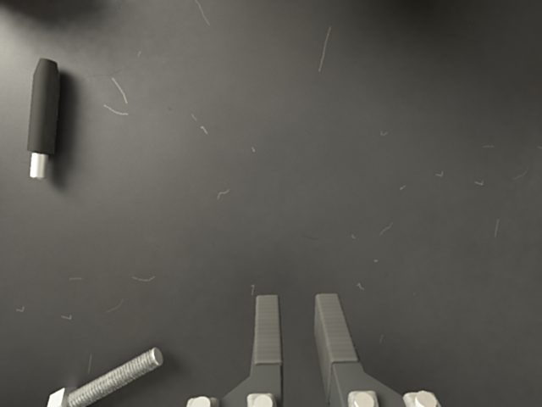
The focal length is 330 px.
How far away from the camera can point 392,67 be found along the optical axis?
151mm

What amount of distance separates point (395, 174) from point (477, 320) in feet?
0.265

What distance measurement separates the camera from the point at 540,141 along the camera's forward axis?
157 mm

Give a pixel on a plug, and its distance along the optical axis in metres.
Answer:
(43, 115), 0.133 metres

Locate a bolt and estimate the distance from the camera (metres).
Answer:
(107, 381), 0.139 metres

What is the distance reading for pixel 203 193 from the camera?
148mm

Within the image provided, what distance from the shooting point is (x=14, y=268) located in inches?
5.65

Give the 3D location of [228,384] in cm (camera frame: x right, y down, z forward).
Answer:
(-2.0, 8.3, 15.2)

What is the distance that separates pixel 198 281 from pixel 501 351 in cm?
14.9

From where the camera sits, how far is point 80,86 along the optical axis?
14.2cm

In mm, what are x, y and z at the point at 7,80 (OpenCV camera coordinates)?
(-111, -51, 140)

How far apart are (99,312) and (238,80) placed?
0.389 feet

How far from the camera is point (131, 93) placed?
5.65 inches

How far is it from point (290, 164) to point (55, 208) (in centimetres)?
10.3

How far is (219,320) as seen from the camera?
15.1 cm

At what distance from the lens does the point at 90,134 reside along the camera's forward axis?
0.143m
